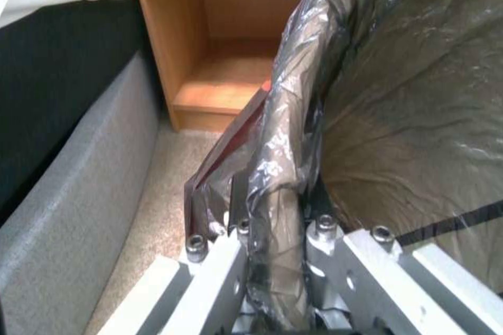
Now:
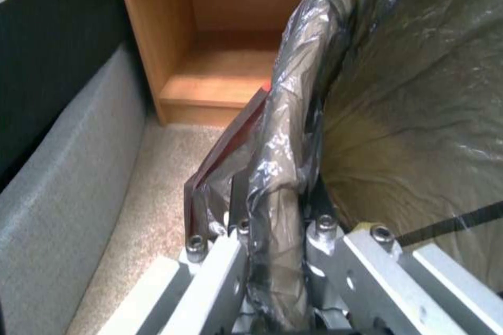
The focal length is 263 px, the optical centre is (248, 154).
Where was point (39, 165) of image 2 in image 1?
[61, 170]
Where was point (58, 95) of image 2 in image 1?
[79, 102]
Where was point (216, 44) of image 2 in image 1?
[229, 52]
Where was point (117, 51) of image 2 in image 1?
[134, 59]
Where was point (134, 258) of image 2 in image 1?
[149, 262]
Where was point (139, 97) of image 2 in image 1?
[153, 103]
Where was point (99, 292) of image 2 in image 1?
[114, 295]
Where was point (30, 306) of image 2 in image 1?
[52, 308]
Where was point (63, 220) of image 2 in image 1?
[82, 224]
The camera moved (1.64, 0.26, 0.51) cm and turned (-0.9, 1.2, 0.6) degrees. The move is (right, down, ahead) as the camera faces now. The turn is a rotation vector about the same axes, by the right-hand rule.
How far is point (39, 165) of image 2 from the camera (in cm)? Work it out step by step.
Same point in image 1: (61, 170)
Lens distortion: small
With the camera's turn undone = (61, 170) rotated by (0.9, -1.2, -0.6) degrees = (53, 168)
Parallax in x = 53 - 39 = 14 px
Pixels from centre = 53 - 248 = -195 px
Depth = (focal length × move right - pixels from centre × move ahead) / parallax = (263 × 1.64 - (-195) × 0.51) / 14 = (431.32 - (-99.45)) / 14 = 530.77 / 14 = 37.9 cm
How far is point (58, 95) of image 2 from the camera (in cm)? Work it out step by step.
Same point in image 1: (79, 102)
Lens distortion: small, but non-square pixels can throw off triangulation
Estimated depth ≈ 41.5 cm
